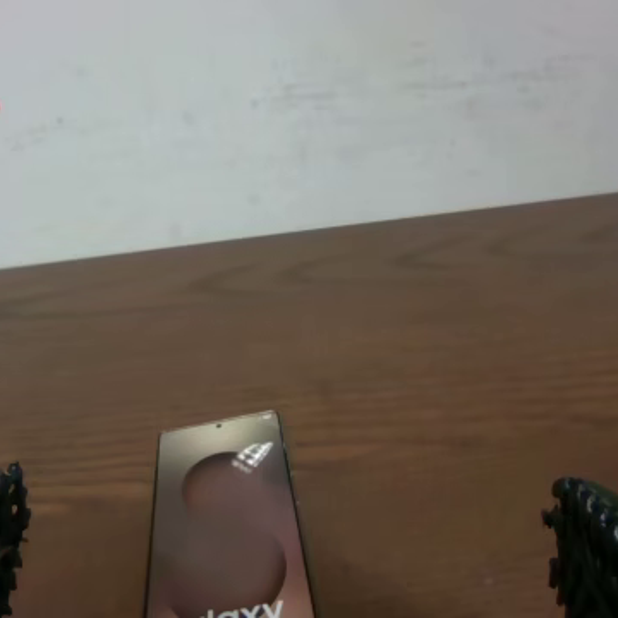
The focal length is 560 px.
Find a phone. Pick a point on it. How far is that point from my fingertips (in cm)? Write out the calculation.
Where the fingertips would meet: at (296, 507), depth ~ 9.5 cm
Phone: at (225, 548), depth ~ 28.1 cm
Forward = object depth - fingertip depth = 28.1 - 9.5 = 18.6 cm
Right of the fingertips ~ -3.8 cm
Down from the fingertips ~ 8.7 cm
Straight-line distance = sqrt(forward**2 + right**2 + down**2) = sqrt(18.6**2 + (-3.8)**2 + 8.7**2) = 20.9 cm
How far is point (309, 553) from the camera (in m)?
0.28
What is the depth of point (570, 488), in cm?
9.0
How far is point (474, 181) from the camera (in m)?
0.63
